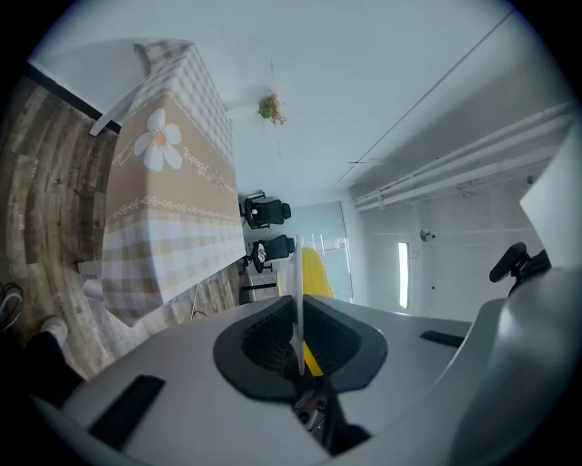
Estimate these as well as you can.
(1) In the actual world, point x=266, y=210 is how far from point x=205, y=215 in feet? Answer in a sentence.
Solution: It comes to 7.5 ft.
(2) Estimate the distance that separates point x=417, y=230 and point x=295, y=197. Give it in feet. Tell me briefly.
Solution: 8.4 ft
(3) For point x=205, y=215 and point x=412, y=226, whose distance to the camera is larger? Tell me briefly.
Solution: Point x=412, y=226, by depth.
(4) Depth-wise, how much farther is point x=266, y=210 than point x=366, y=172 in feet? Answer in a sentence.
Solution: The gap is 1.6 ft.
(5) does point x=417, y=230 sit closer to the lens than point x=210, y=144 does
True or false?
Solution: False.
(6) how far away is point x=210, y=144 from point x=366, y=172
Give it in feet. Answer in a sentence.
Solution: They're about 8.1 ft apart.
